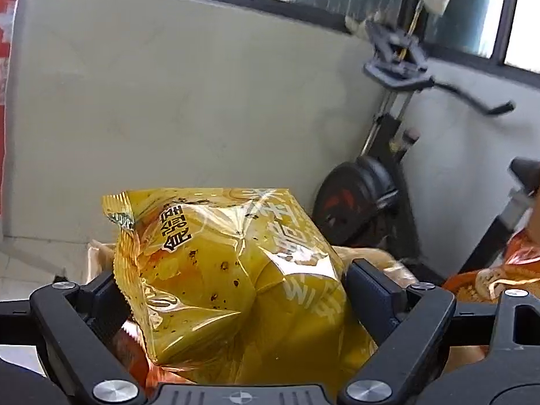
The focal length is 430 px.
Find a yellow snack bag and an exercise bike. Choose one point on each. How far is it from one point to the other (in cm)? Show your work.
Yellow snack bag: at (228, 281), depth: about 12.1 cm
Exercise bike: at (363, 198), depth: about 141.4 cm
Difference in the image plane: about 41.7 cm
Depth difference = 141.4 - 12.1 = 129.3 cm
Straight-line distance = sqrt(difference in the image plane^2 + depth difference^2) = sqrt(41.7^2 + 129.3^2) = 135.9 cm
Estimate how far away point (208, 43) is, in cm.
148.3
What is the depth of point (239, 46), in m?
1.519
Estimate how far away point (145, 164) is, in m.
1.554
